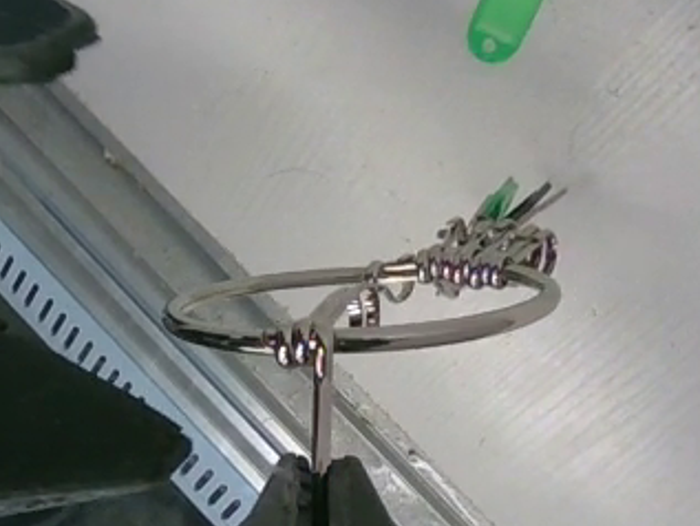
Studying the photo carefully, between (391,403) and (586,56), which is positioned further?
(391,403)

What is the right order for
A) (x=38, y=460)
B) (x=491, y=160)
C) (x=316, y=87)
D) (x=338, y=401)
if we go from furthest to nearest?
(x=338, y=401) > (x=316, y=87) > (x=491, y=160) > (x=38, y=460)

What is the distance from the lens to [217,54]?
406 millimetres

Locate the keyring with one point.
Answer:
[471,272]

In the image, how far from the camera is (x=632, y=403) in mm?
360

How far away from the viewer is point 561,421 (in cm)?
37.3

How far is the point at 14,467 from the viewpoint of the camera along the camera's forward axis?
0.523ft

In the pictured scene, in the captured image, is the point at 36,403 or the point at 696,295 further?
the point at 696,295

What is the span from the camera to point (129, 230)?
0.45 metres

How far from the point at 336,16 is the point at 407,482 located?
21.6 cm

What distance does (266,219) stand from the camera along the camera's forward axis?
0.41m

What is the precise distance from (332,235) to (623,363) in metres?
0.14

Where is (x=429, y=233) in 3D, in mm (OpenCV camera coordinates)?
(35, -12, 382)

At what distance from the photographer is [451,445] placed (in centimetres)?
39.5

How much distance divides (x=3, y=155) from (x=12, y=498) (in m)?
0.35

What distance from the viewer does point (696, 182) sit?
336mm

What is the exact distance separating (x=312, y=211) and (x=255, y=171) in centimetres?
3.4

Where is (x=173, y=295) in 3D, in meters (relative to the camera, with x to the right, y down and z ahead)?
(-0.092, 0.017, 0.446)
